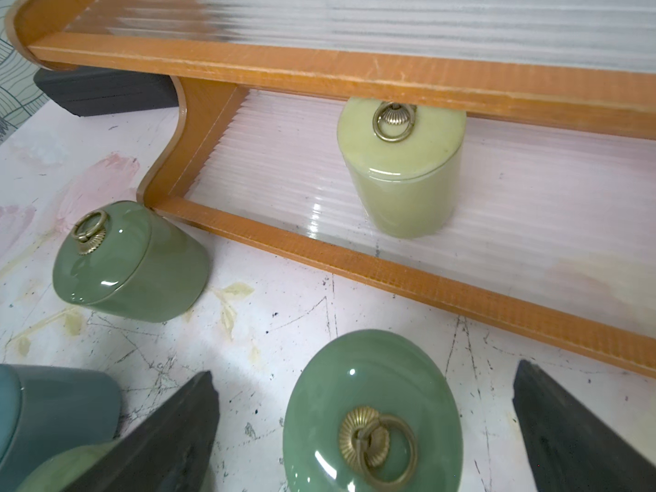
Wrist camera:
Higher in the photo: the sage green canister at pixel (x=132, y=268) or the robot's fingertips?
the sage green canister at pixel (x=132, y=268)

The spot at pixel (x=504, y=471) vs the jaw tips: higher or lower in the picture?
lower

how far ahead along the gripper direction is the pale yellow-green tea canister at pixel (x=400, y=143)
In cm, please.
10.8cm

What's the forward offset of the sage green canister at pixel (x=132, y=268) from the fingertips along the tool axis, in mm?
109mm

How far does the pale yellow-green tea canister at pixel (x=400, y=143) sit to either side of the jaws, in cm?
right: 1.9cm

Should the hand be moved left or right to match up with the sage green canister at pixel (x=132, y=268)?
left

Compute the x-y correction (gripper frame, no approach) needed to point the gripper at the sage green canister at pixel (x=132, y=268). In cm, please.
left: 15.9cm / down: 4.0cm

